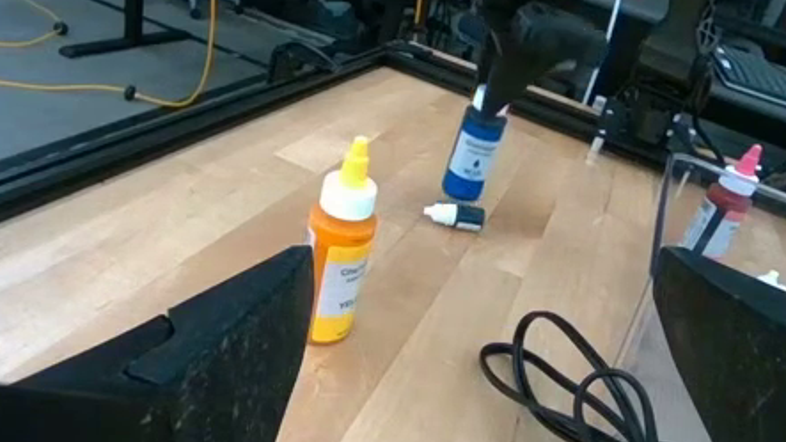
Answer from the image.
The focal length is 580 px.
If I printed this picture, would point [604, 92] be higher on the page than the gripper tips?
Yes.

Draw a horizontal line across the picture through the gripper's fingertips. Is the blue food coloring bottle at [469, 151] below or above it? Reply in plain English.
In the picture, the blue food coloring bottle at [469, 151] is above the gripper's fingertips.

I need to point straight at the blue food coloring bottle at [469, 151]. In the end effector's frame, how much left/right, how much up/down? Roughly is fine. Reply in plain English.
Aligning the claw with the blue food coloring bottle at [469, 151] in the gripper's frame takes 0.03 meters right and 0.09 meters down.

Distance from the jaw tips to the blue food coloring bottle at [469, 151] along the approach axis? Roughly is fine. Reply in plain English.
The blue food coloring bottle at [469, 151] is 0.35 meters ahead.

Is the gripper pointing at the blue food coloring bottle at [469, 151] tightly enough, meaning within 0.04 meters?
No

